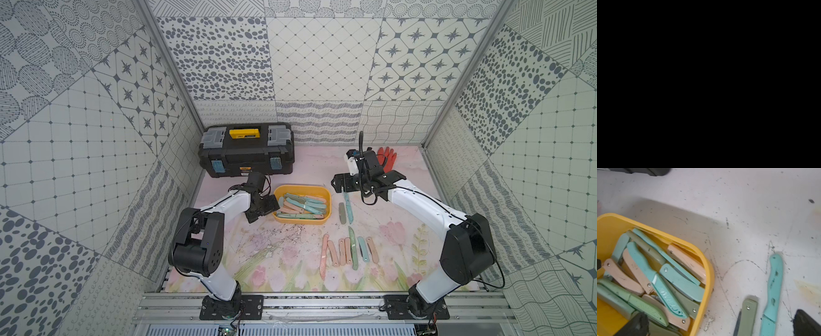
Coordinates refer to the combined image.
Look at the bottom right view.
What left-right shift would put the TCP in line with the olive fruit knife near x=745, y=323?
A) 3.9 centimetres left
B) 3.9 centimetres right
B

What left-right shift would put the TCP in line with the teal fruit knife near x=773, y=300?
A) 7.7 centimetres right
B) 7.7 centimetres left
A

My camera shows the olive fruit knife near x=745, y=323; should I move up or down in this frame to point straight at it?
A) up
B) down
B

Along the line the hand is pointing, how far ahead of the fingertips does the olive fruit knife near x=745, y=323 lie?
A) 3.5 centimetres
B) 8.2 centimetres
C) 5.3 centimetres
B

